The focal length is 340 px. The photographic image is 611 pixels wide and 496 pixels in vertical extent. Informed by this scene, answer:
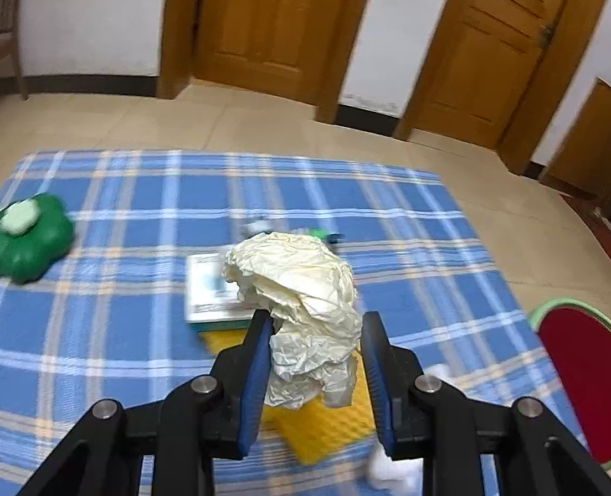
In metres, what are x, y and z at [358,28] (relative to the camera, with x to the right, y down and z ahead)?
(0.245, -1.048, 1.369)

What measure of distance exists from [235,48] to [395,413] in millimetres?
2067

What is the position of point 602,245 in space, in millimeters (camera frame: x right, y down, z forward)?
(1964, 12, 1620)

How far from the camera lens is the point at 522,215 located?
5.163 ft

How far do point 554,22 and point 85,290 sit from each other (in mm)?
2537

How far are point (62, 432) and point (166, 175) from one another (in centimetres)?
27.1

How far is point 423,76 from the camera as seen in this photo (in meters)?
1.54

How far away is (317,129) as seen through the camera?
1.68m

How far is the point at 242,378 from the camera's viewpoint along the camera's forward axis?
0.275ft

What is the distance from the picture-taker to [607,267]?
145.6 centimetres

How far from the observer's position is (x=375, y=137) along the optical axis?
1.76 m

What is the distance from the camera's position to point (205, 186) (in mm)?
338

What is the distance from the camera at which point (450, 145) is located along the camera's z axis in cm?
193.6

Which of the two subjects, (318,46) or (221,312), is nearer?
(221,312)

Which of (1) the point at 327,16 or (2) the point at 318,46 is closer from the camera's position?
(1) the point at 327,16

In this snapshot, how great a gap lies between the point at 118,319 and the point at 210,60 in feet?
6.50

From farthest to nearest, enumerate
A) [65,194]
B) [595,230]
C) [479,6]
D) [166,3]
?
[595,230], [479,6], [166,3], [65,194]

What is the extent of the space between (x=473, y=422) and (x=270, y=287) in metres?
0.08

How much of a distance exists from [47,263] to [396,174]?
41.1cm

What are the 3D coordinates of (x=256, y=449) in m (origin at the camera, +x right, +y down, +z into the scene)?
(-0.031, 0.124, 0.182)

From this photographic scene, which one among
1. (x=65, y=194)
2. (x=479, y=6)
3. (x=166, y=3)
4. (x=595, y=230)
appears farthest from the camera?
(x=595, y=230)

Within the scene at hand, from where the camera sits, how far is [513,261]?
4.192 feet

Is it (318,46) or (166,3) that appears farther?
(318,46)
